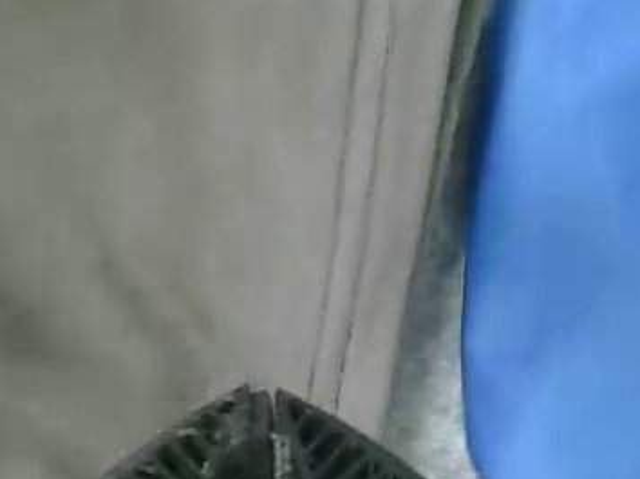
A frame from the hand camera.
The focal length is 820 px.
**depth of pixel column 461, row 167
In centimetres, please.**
I'd say 19.7 centimetres.

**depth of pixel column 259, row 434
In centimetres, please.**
I'd say 11.8 centimetres.

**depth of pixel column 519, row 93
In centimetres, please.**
I'd say 17.6 centimetres.

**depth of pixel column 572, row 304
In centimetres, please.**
I'd say 17.9 centimetres.

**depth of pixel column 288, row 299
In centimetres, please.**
I'd say 18.4 centimetres.

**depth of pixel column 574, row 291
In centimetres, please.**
I'd say 17.8 centimetres.

